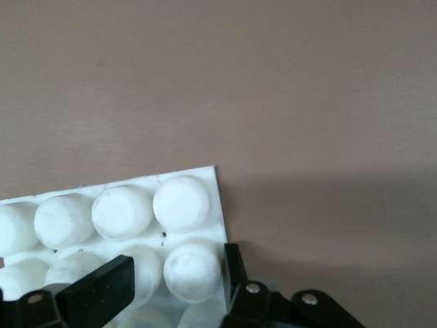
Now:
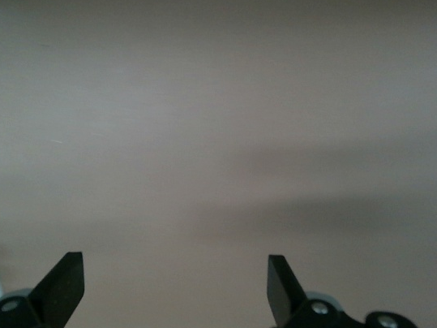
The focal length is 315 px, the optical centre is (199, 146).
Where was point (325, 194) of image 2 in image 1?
[340, 225]
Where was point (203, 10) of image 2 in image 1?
out of view
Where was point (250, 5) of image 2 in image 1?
out of view
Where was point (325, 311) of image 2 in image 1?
on the gripper
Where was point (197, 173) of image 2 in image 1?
[68, 176]
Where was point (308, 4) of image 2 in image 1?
out of view
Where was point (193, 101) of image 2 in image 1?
[67, 33]
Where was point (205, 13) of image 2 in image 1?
out of view
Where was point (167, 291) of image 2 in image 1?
out of view
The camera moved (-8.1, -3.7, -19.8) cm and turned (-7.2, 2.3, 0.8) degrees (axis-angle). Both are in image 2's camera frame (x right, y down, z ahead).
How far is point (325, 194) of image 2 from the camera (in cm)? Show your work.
Same point in image 1: (340, 225)
Lens distortion: small
With the camera's turn undone = (340, 225) rotated by (7.2, -2.3, -0.8) degrees = (323, 181)
Disparity in y = 181 - 194 = -13 px
Pixels from centre = 181 - 146 = 35 px
Depth = (focal length · move down - pixels from centre · move ahead) / disparity = (315 · (-3.7) - 35 · (-19.8)) / (-13) = (-1165.5 - (-693)) / (-13) = -472.5 / (-13) = 36.3 cm
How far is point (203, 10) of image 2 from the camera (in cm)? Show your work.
Same point in image 1: out of view, so can't triangulate
Depth ≈ 36.4 cm
